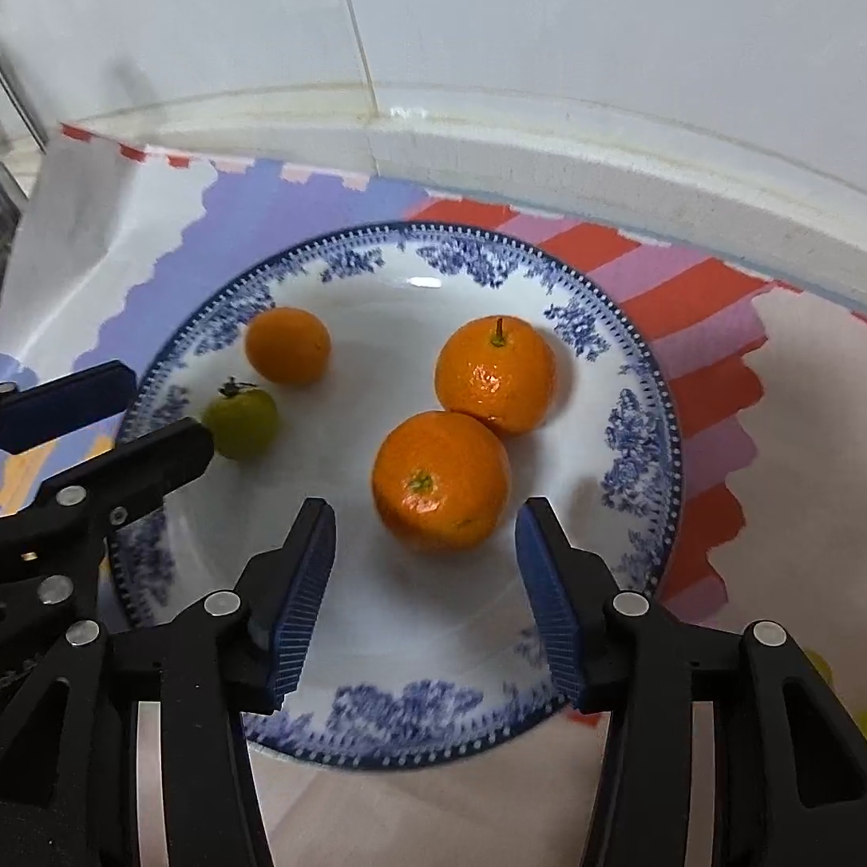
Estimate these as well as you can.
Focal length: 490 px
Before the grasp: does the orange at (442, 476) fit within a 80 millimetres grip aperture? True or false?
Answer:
True
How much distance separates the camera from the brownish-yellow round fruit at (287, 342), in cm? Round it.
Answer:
About 18 centimetres from the camera.
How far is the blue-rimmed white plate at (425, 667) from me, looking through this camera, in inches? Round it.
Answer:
Roughly 5 inches.
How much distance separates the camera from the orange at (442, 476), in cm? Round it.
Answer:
I'd say 13 centimetres.
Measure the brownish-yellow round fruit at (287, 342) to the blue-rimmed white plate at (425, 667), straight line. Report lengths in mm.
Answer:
123 millimetres
